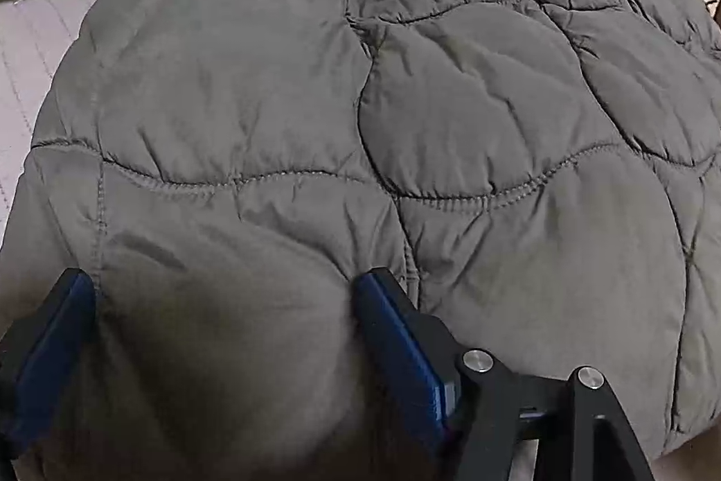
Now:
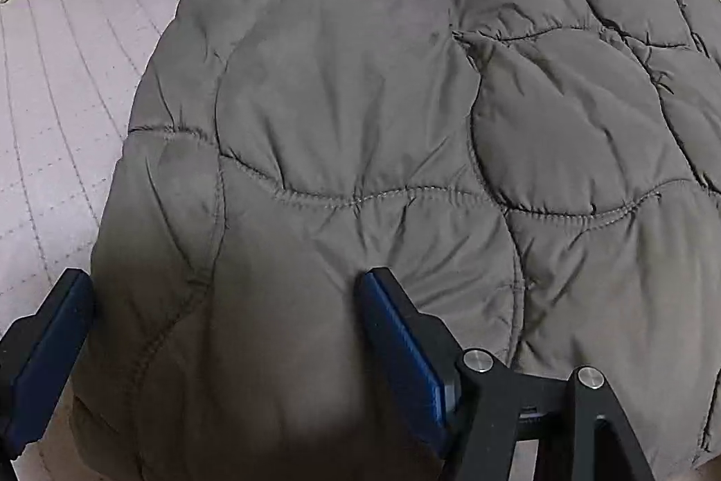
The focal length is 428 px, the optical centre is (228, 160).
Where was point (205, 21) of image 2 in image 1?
[96, 35]
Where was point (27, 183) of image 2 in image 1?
out of view
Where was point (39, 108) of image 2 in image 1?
out of view
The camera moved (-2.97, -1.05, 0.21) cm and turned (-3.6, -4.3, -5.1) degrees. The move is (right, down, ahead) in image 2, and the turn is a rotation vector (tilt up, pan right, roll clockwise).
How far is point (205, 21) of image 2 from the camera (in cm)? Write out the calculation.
Same point in image 1: (96, 35)
Lens distortion: too large to triangulate
Estimated depth ≈ 16.7 cm
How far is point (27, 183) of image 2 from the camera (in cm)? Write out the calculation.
Same point in image 1: out of view, so can't triangulate
Estimated depth ≈ 24.6 cm
